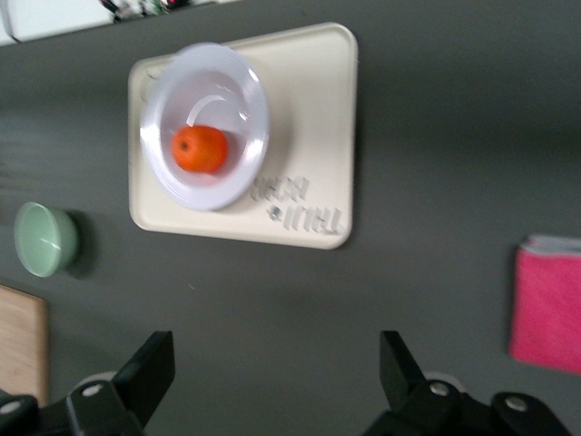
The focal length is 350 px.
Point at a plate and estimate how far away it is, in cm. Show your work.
Position in the image: (245, 100)
Edge pixels: (180, 204), (230, 49)
Span in pixels = √((230 - 180)² + (204 - 49)²) = 163 px
Real span ≈ 22.7 cm
Distance from the camera = focal length × real span / span in pixels = 350 × 22.7 / 163 = 48.7 cm
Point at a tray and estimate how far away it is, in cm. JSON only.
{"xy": [317, 136], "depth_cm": 43.9}
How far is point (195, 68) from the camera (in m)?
0.501
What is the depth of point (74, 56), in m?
0.652
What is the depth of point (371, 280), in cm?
41.8
